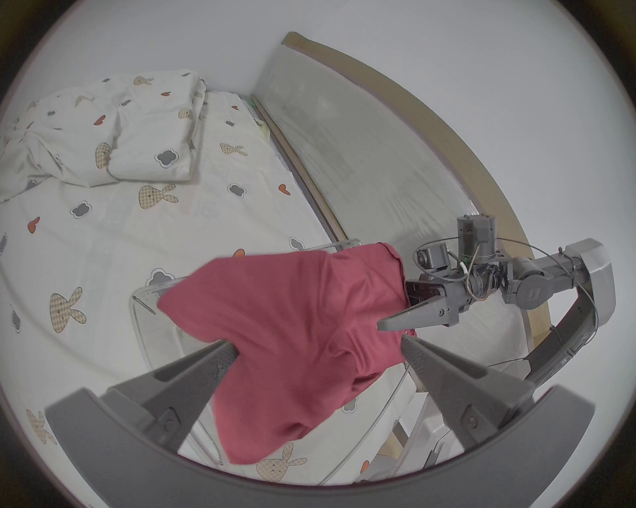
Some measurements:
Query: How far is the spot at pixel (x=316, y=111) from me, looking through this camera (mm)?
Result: 438 mm.
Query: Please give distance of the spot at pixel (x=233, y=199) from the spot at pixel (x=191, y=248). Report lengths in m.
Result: 0.154 m.
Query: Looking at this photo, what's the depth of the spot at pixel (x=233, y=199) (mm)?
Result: 360 mm.
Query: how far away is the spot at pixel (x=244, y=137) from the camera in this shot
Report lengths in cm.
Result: 49.5 cm.
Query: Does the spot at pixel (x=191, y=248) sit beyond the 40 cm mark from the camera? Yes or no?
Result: No.
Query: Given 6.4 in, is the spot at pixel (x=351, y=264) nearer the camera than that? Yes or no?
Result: No.
